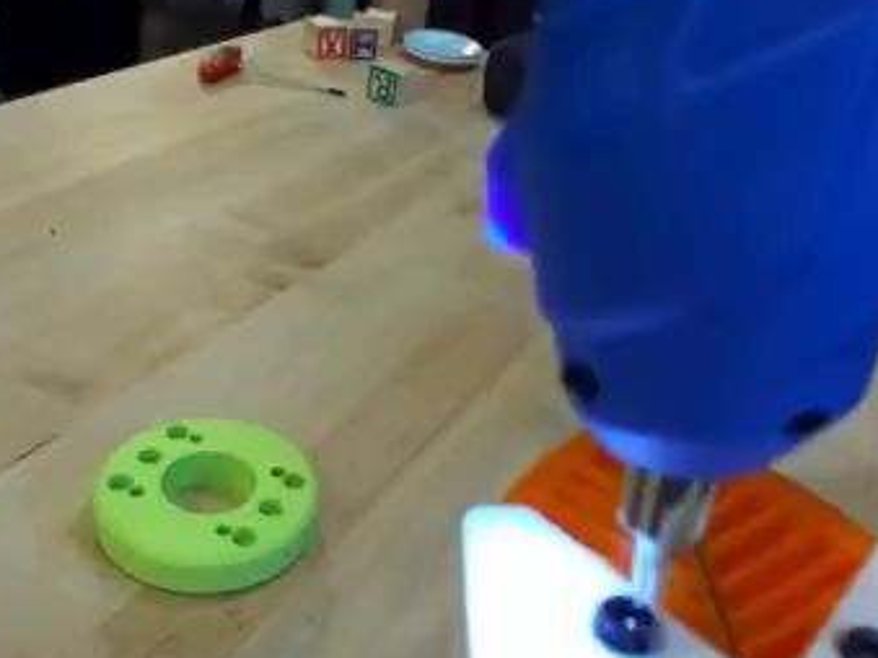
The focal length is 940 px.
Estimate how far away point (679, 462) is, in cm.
10.4
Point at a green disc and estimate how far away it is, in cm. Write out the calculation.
Pixel: (203, 493)
Opposite edges: (94, 506), (314, 506)
Apparent size = 314 - 94 = 220 px
Physical size ≈ 8.4 cm
Depth = focal length × physical size / apparent size = 940 × 8.4 / 220 = 35.9 cm
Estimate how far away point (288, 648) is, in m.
0.34
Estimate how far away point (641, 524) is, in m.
0.14
